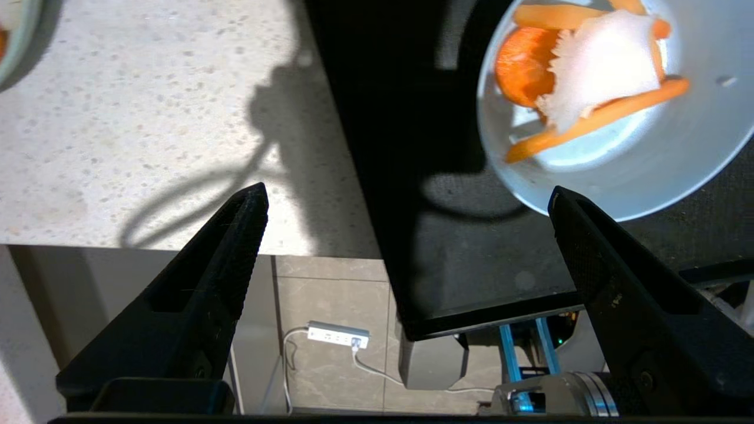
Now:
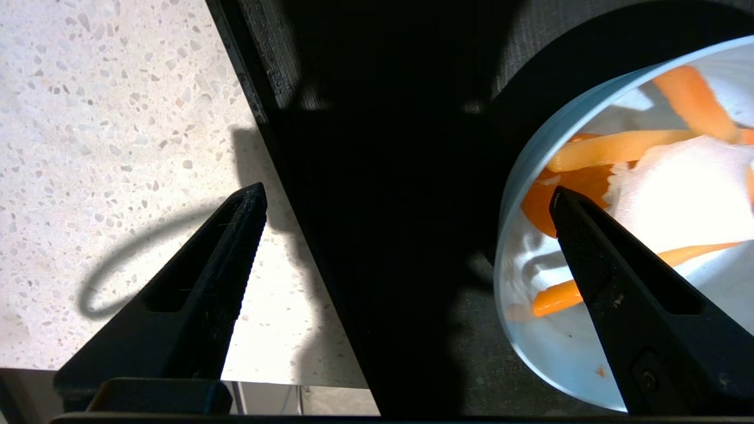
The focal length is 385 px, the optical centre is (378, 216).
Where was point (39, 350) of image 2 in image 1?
[94, 226]
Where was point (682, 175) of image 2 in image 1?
[607, 41]
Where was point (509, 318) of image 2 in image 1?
[488, 144]
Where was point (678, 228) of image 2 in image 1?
[606, 84]
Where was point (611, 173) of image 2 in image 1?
[559, 37]
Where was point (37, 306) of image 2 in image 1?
[98, 183]
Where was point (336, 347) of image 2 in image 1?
[349, 218]
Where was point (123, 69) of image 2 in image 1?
out of view
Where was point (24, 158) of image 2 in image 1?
[104, 44]
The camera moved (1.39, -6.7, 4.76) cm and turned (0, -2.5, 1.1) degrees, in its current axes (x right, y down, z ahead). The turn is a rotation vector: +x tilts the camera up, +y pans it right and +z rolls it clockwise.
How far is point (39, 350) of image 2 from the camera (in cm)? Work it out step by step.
Same point in image 1: (94, 226)
Lens distortion: small
Corrected for the turn = (94, 226) rotated by (0, 2.5, -1.1) degrees = (119, 231)
Disparity in y = 231 − 350 = -119 px
Pixels from centre = 231 − 216 = 15 px
Depth = (focal length × move down − pixels from centre × move ahead) / disparity = (385 × (-6.7) − 15 × 4.76) / (-119) = (-2579.5 − 71.4) / (-119) = -2650.9 / (-119) = 22.3 cm
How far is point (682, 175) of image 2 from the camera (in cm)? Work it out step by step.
Same point in image 1: (607, 41)
Lens distortion: small
Corrected for the turn = (607, 41) rotated by (0, 2.5, -1.1) degrees = (627, 32)
Disparity in y = 32 − 175 = -143 px
Pixels from centre = 32 − 216 = -184 px
Depth = (focal length × move down − pixels from centre × move ahead) / disparity = (385 × (-6.7) − (-184) × 4.76) / (-143) = (-2579.5 − (-875.84)) / (-143) = -1703.66 / (-143) = 11.9 cm
